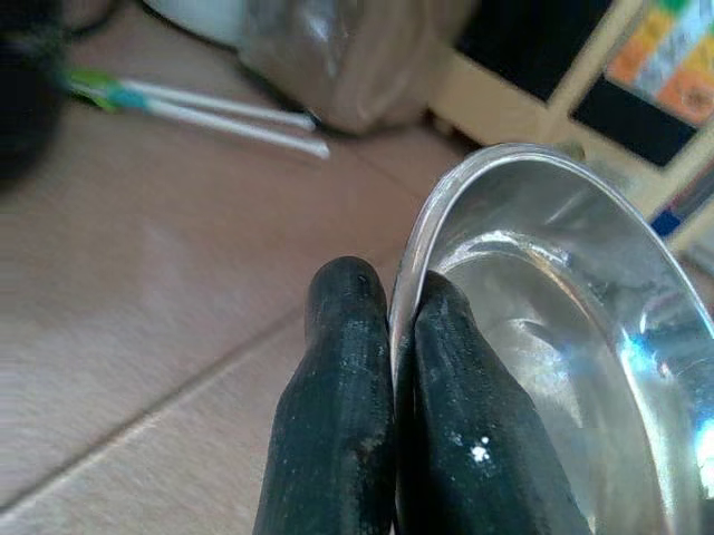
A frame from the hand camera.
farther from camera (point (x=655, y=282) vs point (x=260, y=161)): point (x=260, y=161)
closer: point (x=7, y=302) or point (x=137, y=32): point (x=7, y=302)
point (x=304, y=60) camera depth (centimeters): 26.8
